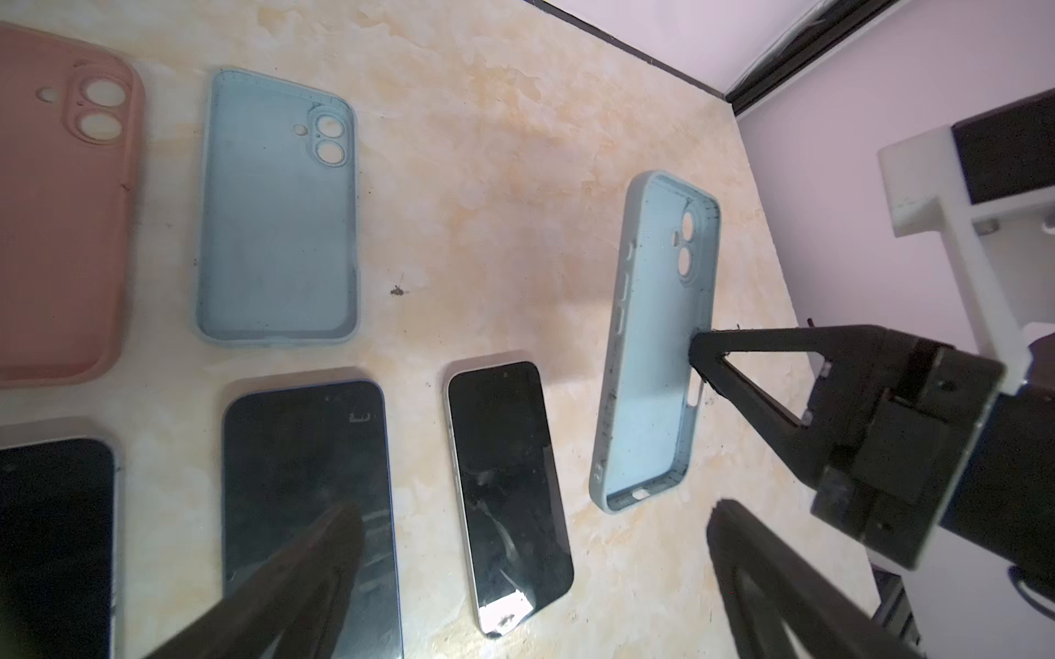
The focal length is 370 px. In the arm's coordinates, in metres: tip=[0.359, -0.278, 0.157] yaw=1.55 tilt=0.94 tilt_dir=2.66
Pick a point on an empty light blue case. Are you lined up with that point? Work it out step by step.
Empty light blue case: pixel (273, 217)
Going straight down, the gripper lands at: (394, 488)
Gap right in the image ≈ -0.083 m
Gap up in the image ≈ 0.135 m
Image right, in the arm's axes = (cos(yaw), sin(yaw)) = (cos(1.55), sin(1.55)) = (0.021, 1.000)
Image up, in the arm's axes = (-sin(yaw), cos(yaw)) = (-1.000, 0.021)
Move = gap right × image right + gap up × image up = -0.083 × (0.021, 1.000) + 0.135 × (-1.000, 0.021) = (-0.137, -0.080) m
Target = tip + move = (0.359, -0.278) + (-0.137, -0.080) = (0.222, -0.358) m
Length of the move = √((-0.137)² + (-0.080)²) = 0.159 m
Lined up (within 0.02 m)? 0.159 ≥ 0.02, so no
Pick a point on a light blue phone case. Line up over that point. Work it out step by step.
Light blue phone case: pixel (650, 342)
Going straight down, the gripper lands at: (394, 488)
Gap right in the image ≈ 0.091 m
Gap up in the image ≈ 0.066 m
Image right, in the arm's axes = (cos(yaw), sin(yaw)) = (cos(1.55), sin(1.55)) = (0.021, 1.000)
Image up, in the arm's axes = (-sin(yaw), cos(yaw)) = (-1.000, 0.021)
Move = gap right × image right + gap up × image up = 0.091 × (0.021, 1.000) + 0.066 × (-1.000, 0.021) = (-0.064, 0.092) m
Target = tip + move = (0.359, -0.278) + (-0.064, 0.092) = (0.295, -0.186) m
Length of the move = √((-0.064)² + 0.092²) = 0.112 m
Already lined up (within 0.02 m)? 0.112 ≥ 0.02, so no
